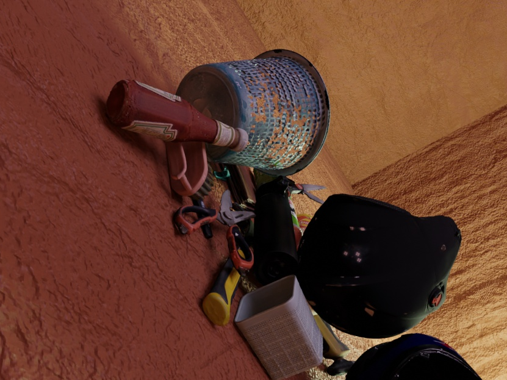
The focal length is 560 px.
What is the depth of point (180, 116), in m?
0.723
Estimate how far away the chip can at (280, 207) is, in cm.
118.6
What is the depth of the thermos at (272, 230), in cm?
91.6
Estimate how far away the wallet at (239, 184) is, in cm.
109.0
